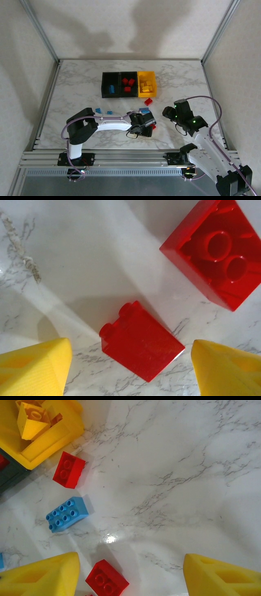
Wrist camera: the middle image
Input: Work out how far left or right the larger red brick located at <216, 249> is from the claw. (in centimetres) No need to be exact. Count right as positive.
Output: +4
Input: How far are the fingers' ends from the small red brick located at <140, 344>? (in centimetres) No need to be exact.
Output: 1
